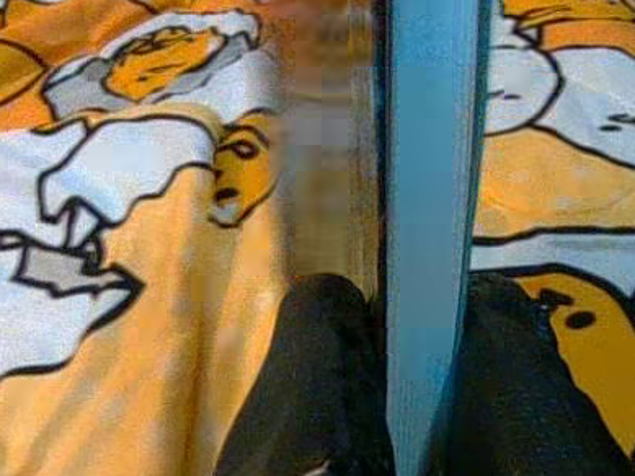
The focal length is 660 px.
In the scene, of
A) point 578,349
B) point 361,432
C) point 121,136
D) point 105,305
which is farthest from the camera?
point 121,136

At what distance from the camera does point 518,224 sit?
0.32m

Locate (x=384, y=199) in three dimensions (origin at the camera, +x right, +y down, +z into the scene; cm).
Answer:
(0.7, -0.4, 6.9)

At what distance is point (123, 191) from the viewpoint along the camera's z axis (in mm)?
384

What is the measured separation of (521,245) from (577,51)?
0.22m

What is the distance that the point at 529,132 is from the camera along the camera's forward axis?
37.8 cm

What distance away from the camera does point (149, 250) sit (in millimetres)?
343

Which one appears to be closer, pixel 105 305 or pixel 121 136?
pixel 105 305

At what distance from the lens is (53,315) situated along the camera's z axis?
330 mm

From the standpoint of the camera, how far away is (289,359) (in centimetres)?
7.1

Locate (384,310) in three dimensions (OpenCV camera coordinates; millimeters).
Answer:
(7, 8, 71)

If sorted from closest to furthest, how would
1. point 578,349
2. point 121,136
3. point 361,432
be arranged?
point 361,432 → point 578,349 → point 121,136

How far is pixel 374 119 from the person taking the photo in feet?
0.23

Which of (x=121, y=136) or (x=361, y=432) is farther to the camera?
(x=121, y=136)

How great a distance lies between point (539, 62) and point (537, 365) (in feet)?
1.38

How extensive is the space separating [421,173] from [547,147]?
32.1 cm

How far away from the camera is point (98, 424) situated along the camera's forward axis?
273mm

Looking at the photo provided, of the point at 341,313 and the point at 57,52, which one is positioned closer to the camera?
the point at 341,313

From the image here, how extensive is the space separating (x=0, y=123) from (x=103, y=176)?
0.655ft

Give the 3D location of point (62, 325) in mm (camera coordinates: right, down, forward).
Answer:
(-120, 42, 322)

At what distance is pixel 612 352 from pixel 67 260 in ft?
0.89

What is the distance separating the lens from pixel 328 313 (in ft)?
0.25

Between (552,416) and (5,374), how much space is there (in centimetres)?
30.2
